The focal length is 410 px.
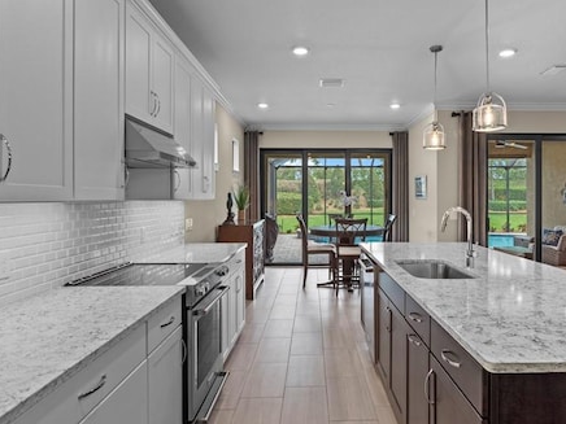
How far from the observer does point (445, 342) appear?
4.83 feet

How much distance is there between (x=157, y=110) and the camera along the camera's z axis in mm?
2714

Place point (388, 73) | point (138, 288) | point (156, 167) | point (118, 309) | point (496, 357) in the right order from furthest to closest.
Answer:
point (388, 73) → point (156, 167) → point (138, 288) → point (118, 309) → point (496, 357)

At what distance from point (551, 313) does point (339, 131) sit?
21.8 feet

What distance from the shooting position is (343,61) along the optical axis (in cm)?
415

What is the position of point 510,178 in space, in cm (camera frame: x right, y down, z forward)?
(353, -52, 602)

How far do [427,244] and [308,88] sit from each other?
8.35ft

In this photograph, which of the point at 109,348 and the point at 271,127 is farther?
the point at 271,127

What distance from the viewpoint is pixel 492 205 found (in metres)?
6.02

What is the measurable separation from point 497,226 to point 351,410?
4545 mm

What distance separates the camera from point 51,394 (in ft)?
3.80

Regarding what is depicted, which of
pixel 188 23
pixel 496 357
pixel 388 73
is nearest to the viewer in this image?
pixel 496 357

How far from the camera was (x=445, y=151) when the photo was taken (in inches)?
231

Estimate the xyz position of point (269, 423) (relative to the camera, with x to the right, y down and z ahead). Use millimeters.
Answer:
(-72, 1293, 2573)

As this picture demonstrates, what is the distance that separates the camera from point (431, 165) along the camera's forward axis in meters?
6.09

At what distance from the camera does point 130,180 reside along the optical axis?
8.99ft

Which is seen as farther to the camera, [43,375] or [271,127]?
[271,127]

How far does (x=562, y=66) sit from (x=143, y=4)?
4118 mm

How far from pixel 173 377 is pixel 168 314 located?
34 cm

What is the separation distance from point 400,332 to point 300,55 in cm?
283

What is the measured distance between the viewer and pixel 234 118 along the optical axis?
22.5ft

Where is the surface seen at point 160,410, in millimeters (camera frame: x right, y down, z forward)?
(-536, 883, 1926)

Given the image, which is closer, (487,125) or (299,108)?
(487,125)
